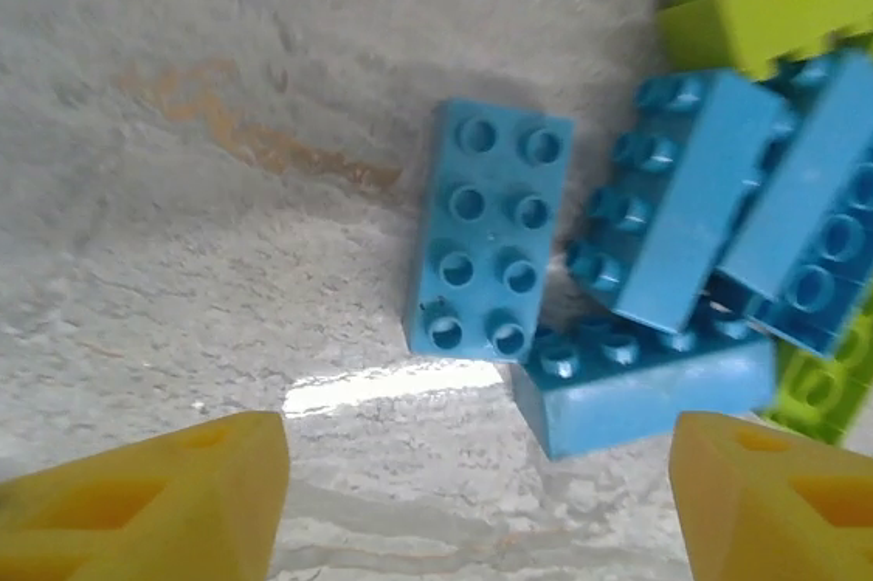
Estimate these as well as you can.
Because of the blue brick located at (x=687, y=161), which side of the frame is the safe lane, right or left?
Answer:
left
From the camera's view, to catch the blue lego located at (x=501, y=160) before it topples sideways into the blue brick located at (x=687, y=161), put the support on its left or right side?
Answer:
right
